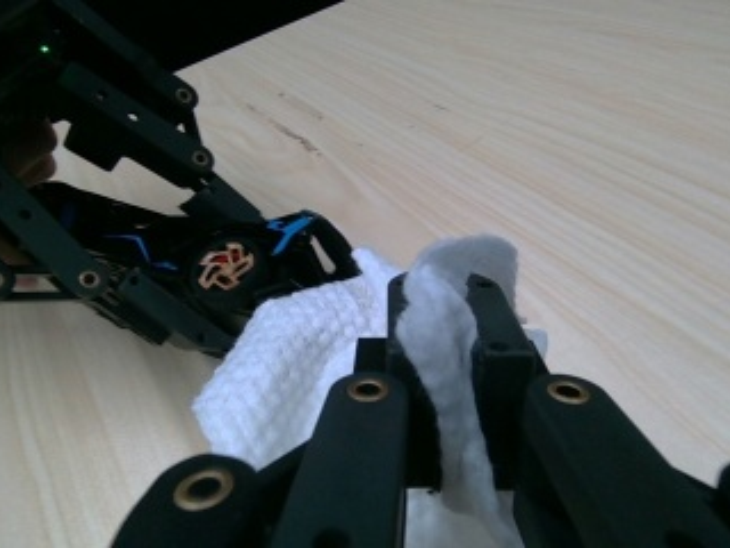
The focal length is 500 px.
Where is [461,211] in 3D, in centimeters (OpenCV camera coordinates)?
(4.7, -3.1, 24.0)

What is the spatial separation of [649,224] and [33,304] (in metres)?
0.292

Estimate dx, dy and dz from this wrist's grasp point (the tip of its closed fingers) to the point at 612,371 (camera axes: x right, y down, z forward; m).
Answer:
(0.072, 0.027, 0.057)

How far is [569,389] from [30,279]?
0.151 m

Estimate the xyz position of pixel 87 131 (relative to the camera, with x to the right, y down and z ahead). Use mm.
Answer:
(-91, -47, 166)

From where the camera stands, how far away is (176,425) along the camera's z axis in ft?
0.615

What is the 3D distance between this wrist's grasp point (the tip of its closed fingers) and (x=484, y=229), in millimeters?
127

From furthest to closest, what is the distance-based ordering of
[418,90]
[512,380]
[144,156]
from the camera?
[418,90] > [144,156] > [512,380]

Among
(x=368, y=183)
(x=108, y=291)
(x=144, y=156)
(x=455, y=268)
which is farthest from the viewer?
(x=368, y=183)

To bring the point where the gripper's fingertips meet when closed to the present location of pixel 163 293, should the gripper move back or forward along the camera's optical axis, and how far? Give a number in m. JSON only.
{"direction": "forward", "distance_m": 0.044}

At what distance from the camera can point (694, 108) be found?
26.3cm

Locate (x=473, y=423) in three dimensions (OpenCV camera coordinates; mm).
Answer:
(17, 24, 77)

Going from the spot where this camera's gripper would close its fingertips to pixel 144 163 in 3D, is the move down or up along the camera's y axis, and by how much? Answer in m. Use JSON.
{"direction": "up", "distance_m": 0.045}

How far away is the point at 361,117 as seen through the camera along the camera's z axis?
1.046ft

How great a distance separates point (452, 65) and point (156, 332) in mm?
281

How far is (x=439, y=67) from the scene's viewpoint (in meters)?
0.350

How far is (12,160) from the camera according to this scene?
0.174m

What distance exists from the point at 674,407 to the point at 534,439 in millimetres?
122

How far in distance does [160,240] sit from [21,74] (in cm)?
5.9

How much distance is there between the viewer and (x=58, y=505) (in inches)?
6.85

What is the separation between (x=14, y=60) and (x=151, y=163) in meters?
0.045

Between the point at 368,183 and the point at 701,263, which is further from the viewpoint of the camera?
the point at 368,183

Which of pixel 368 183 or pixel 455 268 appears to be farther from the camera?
pixel 368 183

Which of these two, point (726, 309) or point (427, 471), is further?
point (726, 309)

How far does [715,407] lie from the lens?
0.153 metres

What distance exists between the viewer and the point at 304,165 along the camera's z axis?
293 millimetres

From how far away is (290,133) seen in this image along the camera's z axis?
0.321m
